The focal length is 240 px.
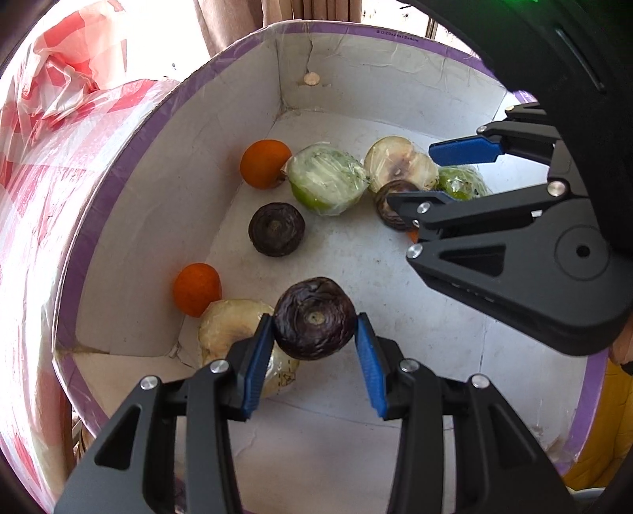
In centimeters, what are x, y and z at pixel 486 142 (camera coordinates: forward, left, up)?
(10.8, -10.4, 7.1)

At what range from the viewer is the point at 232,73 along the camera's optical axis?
139 mm

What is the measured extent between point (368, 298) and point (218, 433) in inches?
5.45

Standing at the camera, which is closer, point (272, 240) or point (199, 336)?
point (199, 336)

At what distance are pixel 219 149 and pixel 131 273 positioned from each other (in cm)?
11.4

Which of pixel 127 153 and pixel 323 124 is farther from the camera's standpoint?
pixel 323 124

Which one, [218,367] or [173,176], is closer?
[218,367]

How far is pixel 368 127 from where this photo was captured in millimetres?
235

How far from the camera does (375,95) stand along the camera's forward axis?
8.30 inches

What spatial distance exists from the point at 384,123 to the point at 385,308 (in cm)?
20.4

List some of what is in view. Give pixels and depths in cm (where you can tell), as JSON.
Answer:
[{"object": "dark purple fruit", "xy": [314, 318], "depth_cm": 11.1}, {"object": "red-checked plastic sheet", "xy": [40, 166]}]

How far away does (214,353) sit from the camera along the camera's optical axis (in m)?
0.124

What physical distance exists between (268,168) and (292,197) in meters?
0.034

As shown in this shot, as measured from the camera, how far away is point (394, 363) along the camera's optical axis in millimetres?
79

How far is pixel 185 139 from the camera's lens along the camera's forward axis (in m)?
0.127

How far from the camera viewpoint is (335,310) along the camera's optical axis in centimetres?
11.0

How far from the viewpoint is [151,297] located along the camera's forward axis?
12.7 cm

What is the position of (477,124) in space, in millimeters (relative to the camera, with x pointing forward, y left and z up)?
(189, -175, 147)
